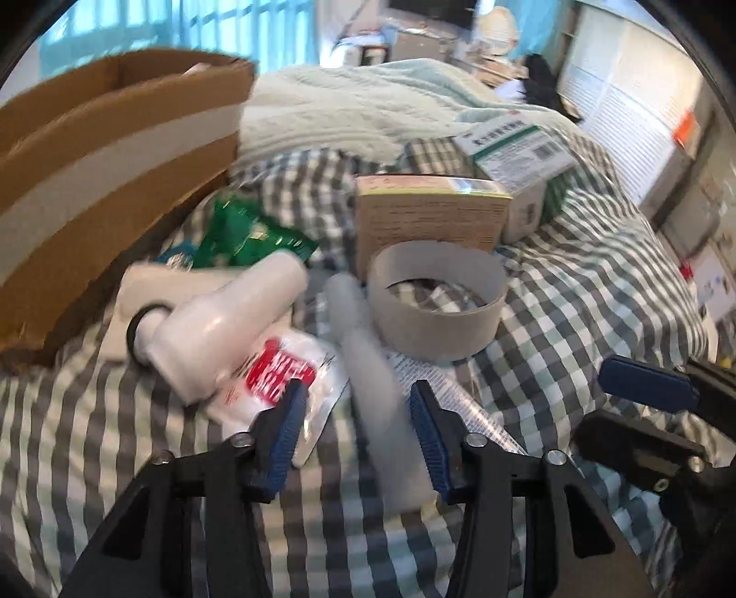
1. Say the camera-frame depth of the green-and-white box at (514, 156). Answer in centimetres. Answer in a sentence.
The z-distance from the camera to the green-and-white box at (514, 156) is 16.5 centimetres.
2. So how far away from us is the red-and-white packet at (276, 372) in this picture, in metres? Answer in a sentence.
The red-and-white packet at (276, 372) has a depth from the camera of 0.131 metres.
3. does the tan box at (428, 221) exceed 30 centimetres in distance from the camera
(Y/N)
N
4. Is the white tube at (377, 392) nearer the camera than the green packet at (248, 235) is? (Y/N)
Y
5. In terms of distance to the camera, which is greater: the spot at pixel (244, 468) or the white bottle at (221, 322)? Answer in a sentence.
Between the spot at pixel (244, 468) and the white bottle at (221, 322), the one lying at greater depth is the white bottle at (221, 322).
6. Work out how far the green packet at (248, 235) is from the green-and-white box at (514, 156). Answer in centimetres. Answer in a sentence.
The direct distance between the green packet at (248, 235) and the green-and-white box at (514, 156) works out to 20.7 centimetres.
